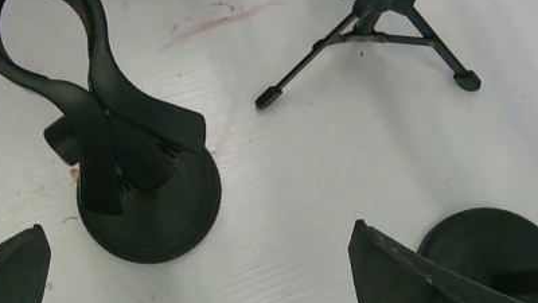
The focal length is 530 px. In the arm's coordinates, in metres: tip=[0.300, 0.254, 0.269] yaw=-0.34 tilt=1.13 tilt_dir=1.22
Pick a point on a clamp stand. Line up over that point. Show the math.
Clamp stand: at (495, 248)
Where the gripper would land: (204, 284)
Offset right in the picture: about 0.215 m
Offset up in the picture: about 0.022 m
Picture right, in the arm's axes = (cos(yaw), sin(yaw)) = (cos(-0.34), sin(-0.34)) = (0.943, -0.333)
Picture up, in the arm's axes = (-sin(yaw), cos(yaw)) = (0.333, 0.943)
Move = offset right * picture right + offset up * picture up = 0.215 * (0.943, -0.333) + 0.022 * (0.333, 0.943) = (0.210, -0.051) m
New position = tip + move = (0.300, 0.254) + (0.210, -0.051) = (0.510, 0.203) m
Distance to move = sqrt(0.210^2 + (-0.051)^2) = 0.216 m
Lined up before moving (within 0.02 m)? 0.216 >= 0.02, so no
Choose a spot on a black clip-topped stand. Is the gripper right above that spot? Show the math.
Black clip-topped stand: at (149, 177)
Where the gripper would land: (204, 284)
Offset right in the picture: about -0.018 m
Offset up in the picture: about 0.028 m
Picture right, in the arm's axes = (cos(yaw), sin(yaw)) = (cos(-0.34), sin(-0.34)) = (0.943, -0.333)
Picture up, in the arm's axes = (-sin(yaw), cos(yaw)) = (0.333, 0.943)
Move = offset right * picture right + offset up * picture up = -0.018 * (0.943, -0.333) + 0.028 * (0.333, 0.943) = (-0.008, 0.032) m
New position = tip + move = (0.300, 0.254) + (-0.008, 0.032) = (0.292, 0.286) m
Distance to move = sqrt((-0.008)^2 + 0.032^2) = 0.033 m
Lined up (within 0.02 m)? 0.033 >= 0.02, so no
